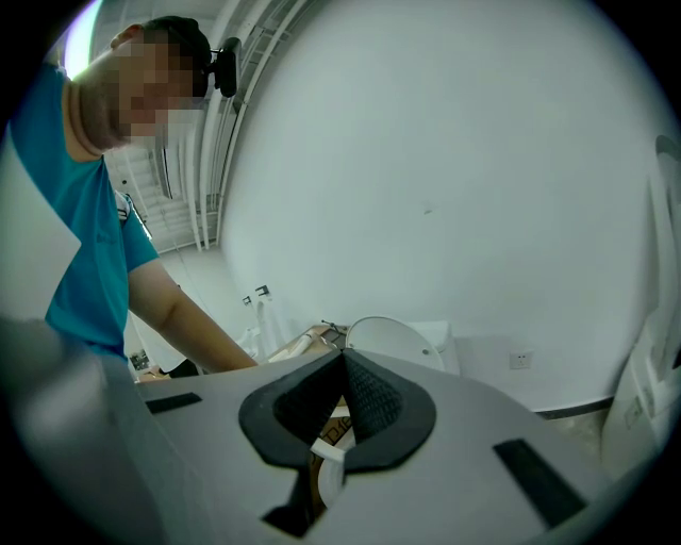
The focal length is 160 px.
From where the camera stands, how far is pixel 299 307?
124.3 cm

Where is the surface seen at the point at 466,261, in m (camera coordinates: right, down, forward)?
(0.382, -0.025, 0.425)

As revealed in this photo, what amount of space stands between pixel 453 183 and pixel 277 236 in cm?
112.1

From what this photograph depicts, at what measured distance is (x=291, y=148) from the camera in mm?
775

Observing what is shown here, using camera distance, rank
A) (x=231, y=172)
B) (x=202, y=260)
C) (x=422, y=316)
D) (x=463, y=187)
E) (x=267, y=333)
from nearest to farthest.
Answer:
1. (x=463, y=187)
2. (x=422, y=316)
3. (x=267, y=333)
4. (x=231, y=172)
5. (x=202, y=260)

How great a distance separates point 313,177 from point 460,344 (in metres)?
0.98

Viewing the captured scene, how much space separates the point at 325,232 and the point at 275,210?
0.53 m

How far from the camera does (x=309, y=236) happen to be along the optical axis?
89.2 cm

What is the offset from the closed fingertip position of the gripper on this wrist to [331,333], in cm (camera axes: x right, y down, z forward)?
(-5.7, 30.7, 75.6)

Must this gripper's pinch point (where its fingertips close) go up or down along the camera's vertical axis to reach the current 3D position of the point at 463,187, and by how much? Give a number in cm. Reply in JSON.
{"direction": "up", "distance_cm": 28.8}

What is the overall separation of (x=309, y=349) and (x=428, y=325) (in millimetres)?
635

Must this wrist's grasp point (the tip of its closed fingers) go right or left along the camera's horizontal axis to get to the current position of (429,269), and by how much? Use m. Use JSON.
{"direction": "right", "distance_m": 0.305}

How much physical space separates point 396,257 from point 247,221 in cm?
156.9

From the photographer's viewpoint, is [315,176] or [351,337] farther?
[315,176]

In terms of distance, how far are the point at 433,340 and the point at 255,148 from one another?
1.64 meters

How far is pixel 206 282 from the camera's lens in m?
2.76

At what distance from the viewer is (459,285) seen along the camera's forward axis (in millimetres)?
460

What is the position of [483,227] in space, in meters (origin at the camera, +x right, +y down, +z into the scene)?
(0.402, -0.120, 0.366)

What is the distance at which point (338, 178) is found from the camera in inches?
25.29

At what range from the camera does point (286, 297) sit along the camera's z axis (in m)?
1.35

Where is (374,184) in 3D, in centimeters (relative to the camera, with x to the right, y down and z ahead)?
(11.6, -31.5, 55.1)

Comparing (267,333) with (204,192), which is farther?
(204,192)

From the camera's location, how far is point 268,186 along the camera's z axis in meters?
1.04

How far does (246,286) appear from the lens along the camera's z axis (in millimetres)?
2308

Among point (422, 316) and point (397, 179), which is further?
point (422, 316)

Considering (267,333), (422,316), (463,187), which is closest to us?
(463,187)

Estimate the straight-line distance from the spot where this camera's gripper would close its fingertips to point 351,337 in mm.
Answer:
477
